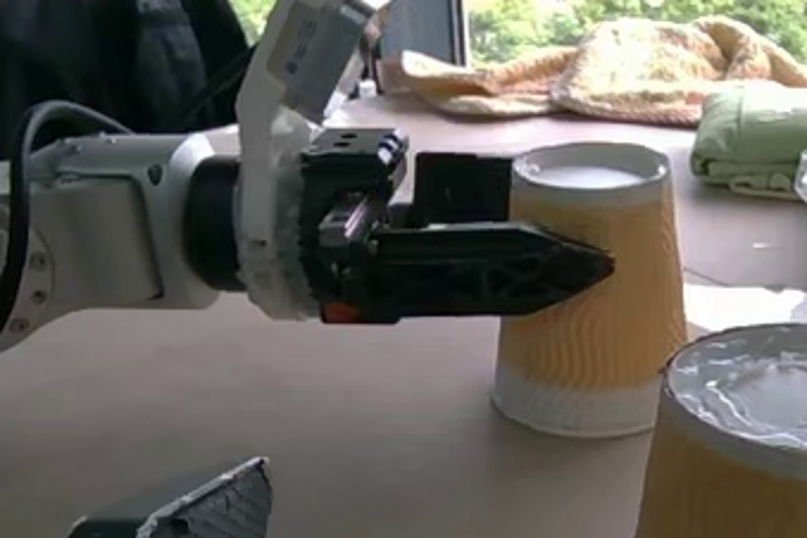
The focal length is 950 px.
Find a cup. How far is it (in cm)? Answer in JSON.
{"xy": [582, 363], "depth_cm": 31.8}
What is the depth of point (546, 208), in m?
0.306
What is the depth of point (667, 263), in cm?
31.6
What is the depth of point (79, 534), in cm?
7.6
